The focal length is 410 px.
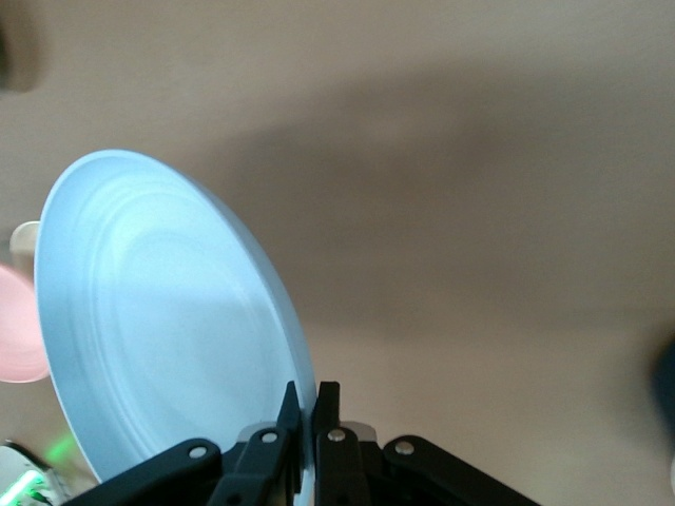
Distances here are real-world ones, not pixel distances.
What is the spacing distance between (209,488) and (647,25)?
1.123 feet

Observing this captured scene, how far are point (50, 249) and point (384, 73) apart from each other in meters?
0.26

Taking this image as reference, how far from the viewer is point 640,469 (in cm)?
39.2

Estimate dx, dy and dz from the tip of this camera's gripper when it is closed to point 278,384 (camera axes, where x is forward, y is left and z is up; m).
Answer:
(0.012, 0.016, 0.004)

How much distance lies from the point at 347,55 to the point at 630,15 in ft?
0.63

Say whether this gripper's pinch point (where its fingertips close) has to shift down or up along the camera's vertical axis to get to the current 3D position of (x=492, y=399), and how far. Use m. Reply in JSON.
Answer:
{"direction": "down", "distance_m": 0.087}

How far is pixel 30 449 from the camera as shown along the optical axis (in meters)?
0.75

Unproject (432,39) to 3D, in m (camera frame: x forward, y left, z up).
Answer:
(0.299, -0.068, 0.159)

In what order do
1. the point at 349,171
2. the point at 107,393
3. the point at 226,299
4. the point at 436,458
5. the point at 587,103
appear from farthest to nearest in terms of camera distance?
the point at 349,171 > the point at 587,103 > the point at 107,393 > the point at 226,299 > the point at 436,458

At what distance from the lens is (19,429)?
726mm

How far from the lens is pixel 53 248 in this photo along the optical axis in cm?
20.6

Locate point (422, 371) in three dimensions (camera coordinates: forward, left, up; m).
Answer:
(0.427, -0.086, -0.123)

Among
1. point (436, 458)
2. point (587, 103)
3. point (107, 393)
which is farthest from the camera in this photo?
point (587, 103)

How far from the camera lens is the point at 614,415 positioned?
1.246 feet

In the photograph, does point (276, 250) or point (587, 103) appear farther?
point (276, 250)

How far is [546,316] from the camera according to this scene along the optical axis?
362 mm

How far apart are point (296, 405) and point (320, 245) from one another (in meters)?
0.28

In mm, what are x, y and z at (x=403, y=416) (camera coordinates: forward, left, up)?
(462, -72, -184)

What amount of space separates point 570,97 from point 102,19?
1.379 ft

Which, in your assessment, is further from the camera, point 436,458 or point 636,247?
point 636,247

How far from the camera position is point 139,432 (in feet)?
0.75

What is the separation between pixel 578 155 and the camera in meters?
0.30

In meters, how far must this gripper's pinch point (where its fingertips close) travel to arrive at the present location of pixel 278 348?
0.03

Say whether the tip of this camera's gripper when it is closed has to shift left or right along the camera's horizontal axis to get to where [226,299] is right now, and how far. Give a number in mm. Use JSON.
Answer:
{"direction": "left", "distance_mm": 40}

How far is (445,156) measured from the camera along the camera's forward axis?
333 millimetres

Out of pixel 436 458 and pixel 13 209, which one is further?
pixel 13 209

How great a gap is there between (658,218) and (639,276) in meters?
0.05
